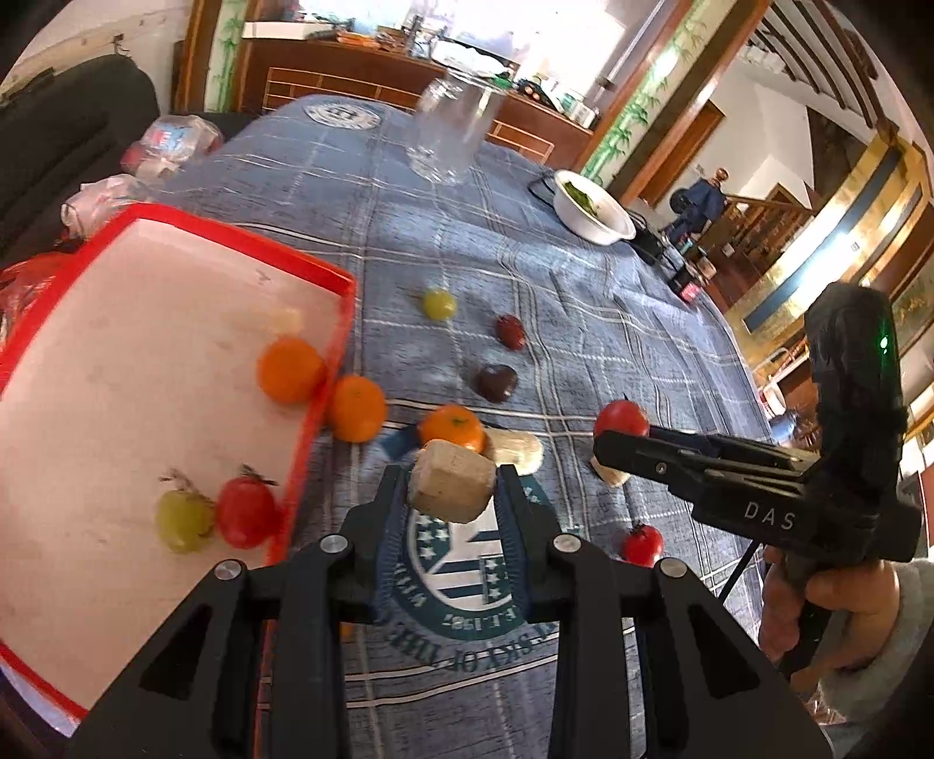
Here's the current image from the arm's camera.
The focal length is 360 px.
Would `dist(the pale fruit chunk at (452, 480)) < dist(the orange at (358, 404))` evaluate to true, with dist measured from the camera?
Yes

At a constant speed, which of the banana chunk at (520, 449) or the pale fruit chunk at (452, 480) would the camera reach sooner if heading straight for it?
The pale fruit chunk

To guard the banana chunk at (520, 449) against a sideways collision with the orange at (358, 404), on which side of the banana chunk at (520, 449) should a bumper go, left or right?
Left

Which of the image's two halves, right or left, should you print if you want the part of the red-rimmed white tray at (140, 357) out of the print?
Right

